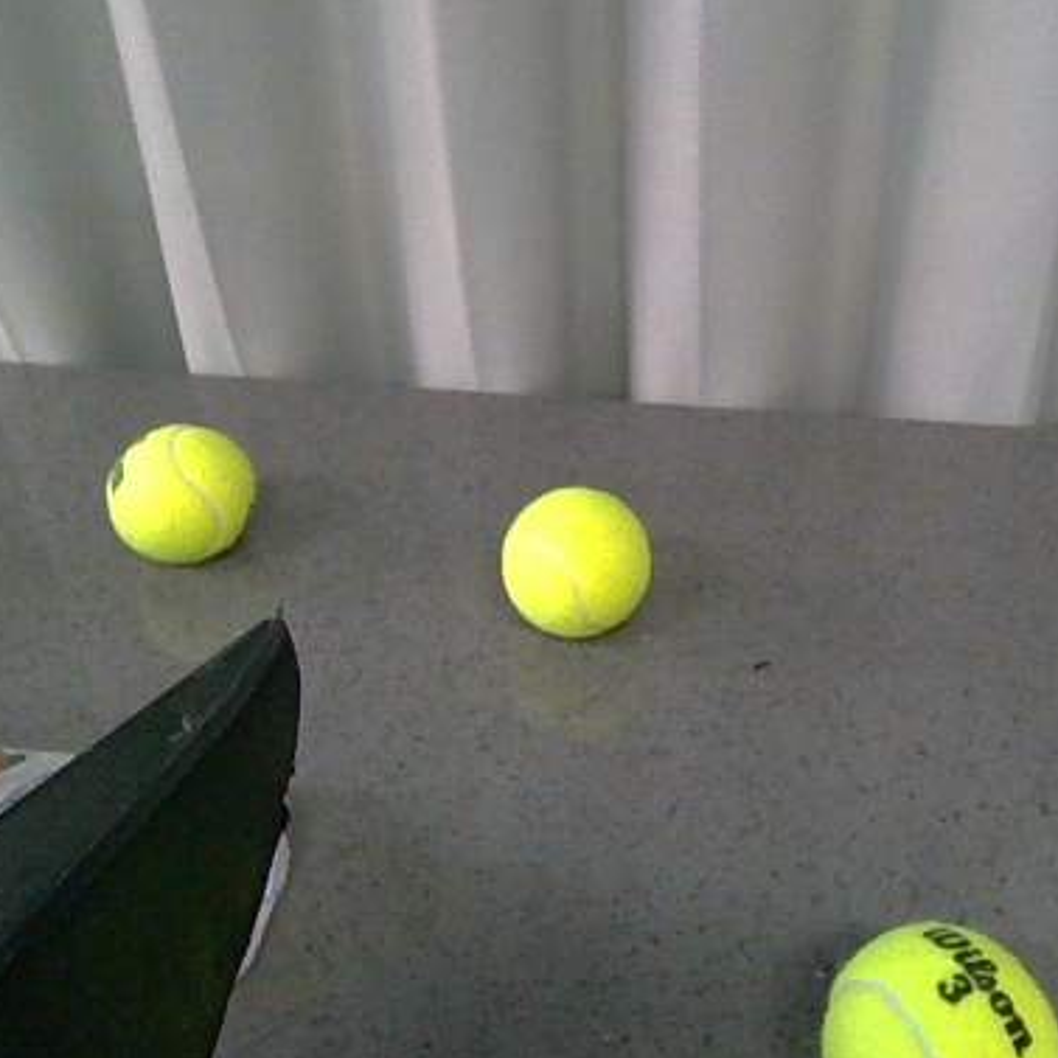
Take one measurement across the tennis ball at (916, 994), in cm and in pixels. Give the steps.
True span ≈ 6.0 cm
Opposite edges: (832, 994), (1042, 994)
Span in the image = 1042 - 832 = 210 px
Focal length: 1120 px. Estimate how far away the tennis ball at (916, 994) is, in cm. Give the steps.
Distance from the camera = focal length × true span / span in the image = 1120 × 6.0 / 210 = 32.0 cm
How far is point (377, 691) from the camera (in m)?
0.495
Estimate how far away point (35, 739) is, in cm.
46.9
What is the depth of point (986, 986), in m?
0.313
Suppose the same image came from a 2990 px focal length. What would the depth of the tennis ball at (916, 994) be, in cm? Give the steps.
Distance from the camera = focal length × true span / span in the image = 2990 × 6.0 / 210 = 85.4 cm
